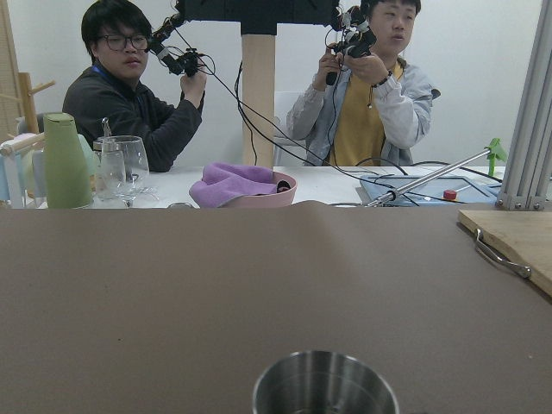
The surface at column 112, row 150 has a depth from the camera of 67.1 cm.
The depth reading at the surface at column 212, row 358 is 31.7 cm.
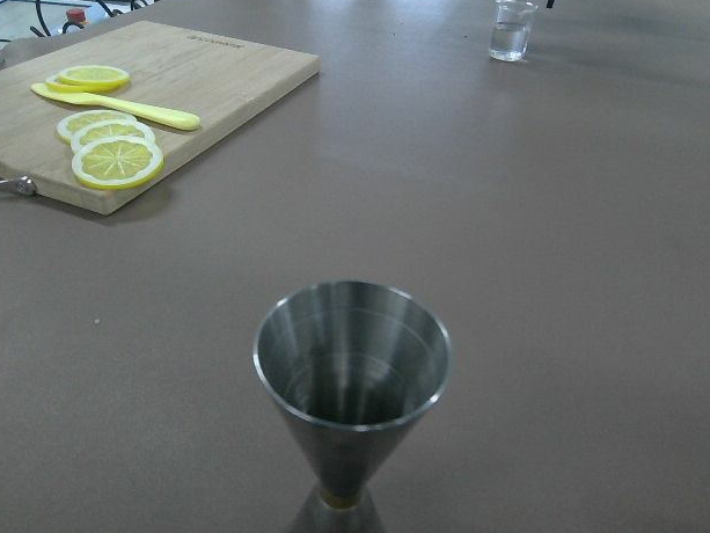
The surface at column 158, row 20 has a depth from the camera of 71.3 cm.
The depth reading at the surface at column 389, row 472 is 22.9 cm.
